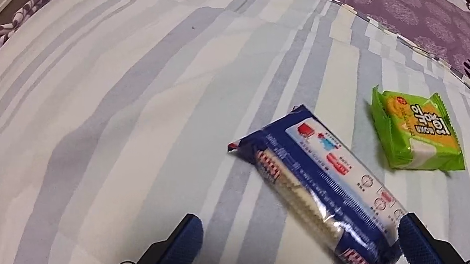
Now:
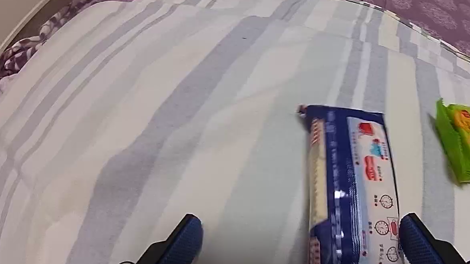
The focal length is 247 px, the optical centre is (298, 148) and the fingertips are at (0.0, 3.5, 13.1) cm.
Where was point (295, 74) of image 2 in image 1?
[233, 60]
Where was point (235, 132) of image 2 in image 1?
[170, 112]
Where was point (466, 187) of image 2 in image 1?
[399, 173]
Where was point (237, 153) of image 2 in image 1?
[169, 131]
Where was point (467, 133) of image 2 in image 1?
[399, 119]
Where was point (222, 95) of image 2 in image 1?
[164, 79]
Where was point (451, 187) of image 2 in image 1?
[382, 172]
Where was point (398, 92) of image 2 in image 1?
[336, 79]
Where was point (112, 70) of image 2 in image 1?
[74, 56]
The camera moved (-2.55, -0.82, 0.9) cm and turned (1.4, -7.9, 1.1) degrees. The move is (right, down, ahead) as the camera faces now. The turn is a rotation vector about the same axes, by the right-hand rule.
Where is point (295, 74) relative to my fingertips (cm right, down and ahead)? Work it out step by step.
Match in image 1: (233, 60)
Lens distortion: too large to triangulate
Depth by eye ≈ 19.0 cm
Right of the camera ≈ -0.3 cm
Down from the camera ≈ -5.9 cm
Offset = (right, down, depth) - fingertips = (-0.3, -5.9, 19.0) - (0.0, 3.5, 13.1) = (-0.3, -9.4, 5.9) cm
Between the fingers? no
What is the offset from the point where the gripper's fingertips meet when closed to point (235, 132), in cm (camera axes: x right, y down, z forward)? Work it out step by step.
Match in image 1: (170, 112)
Lens distortion: too large to triangulate
Depth by eye ≈ 15.0 cm
Right of the camera = (x - centre x) * depth / focal length = (235 - 298) * 15.0 / 247 = -3.8 cm
Down from the camera = (y - centre y) * depth / focal length = (132 - 148) * 15.0 / 247 = -1.0 cm
Offset = (right, down, depth) - fingertips = (-3.8, -1.0, 15.0) - (0.0, 3.5, 13.1) = (-3.8, -4.5, 1.9) cm
Between the fingers? no
